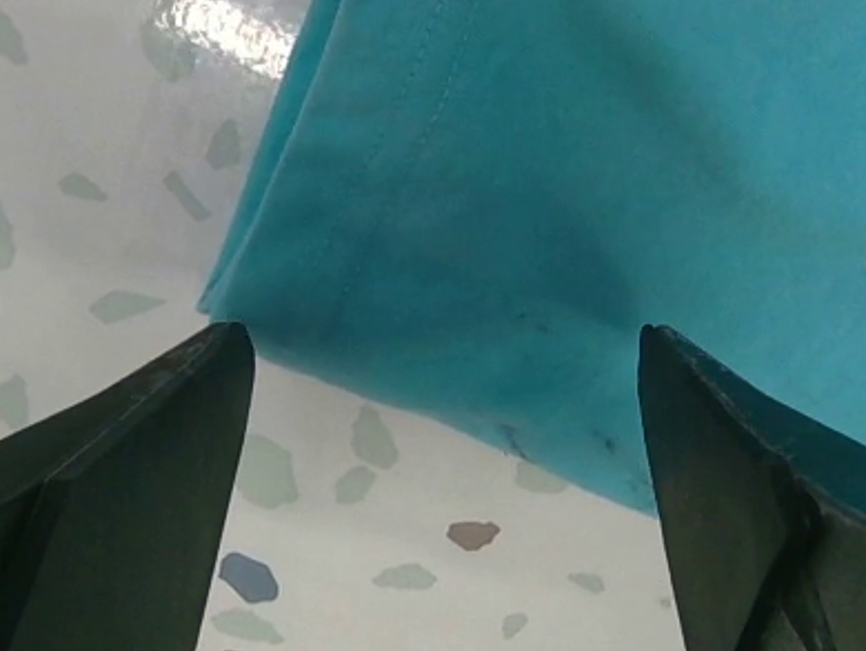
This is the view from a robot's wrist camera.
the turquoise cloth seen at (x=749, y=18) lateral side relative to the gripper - Right
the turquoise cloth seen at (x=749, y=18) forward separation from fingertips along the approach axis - 2.7 cm
